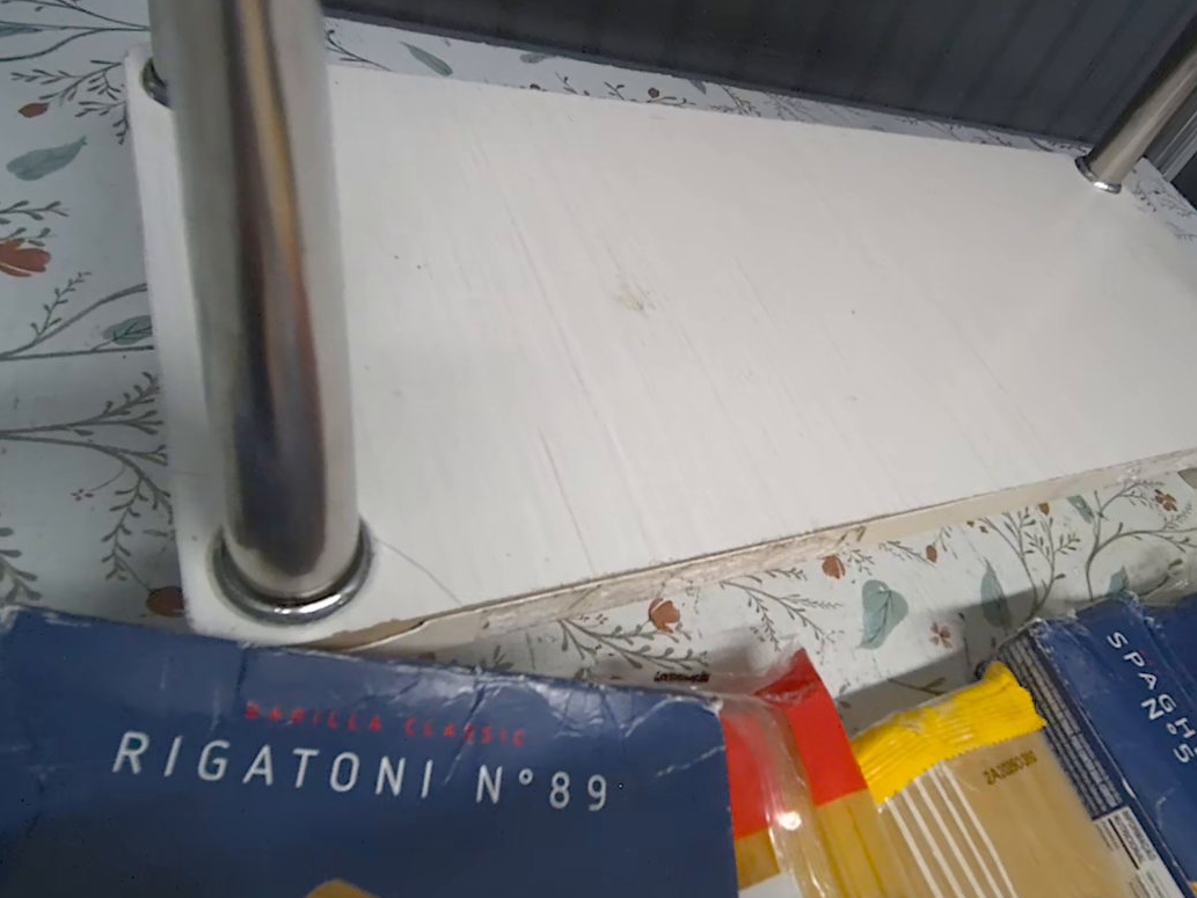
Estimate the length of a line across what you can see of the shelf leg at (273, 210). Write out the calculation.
Actual size: about 1.8 cm
Endpoints: (182, 220), (336, 204)
Size in pixels = sqrt((336 - 182)^2 + (220 - 204)^2) = 155 px
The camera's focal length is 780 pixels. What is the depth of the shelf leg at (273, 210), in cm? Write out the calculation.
Depth = focal length * actual size / size in pixels = 780 * 1.8 / 155 = 9.1 cm
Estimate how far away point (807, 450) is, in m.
0.240
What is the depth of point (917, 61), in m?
0.609
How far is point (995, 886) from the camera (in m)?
0.222
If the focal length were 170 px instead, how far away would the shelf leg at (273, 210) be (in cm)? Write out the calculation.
Depth = focal length * actual size / size in pixels = 170 * 1.8 / 155 = 2.0 cm
